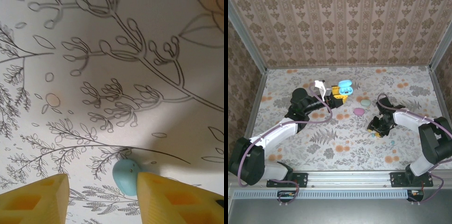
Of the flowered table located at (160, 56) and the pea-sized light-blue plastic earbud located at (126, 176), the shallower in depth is the flowered table.
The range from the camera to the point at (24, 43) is 84 mm.
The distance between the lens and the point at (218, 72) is 67 mm.
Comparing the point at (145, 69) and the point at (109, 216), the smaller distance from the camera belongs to the point at (145, 69).
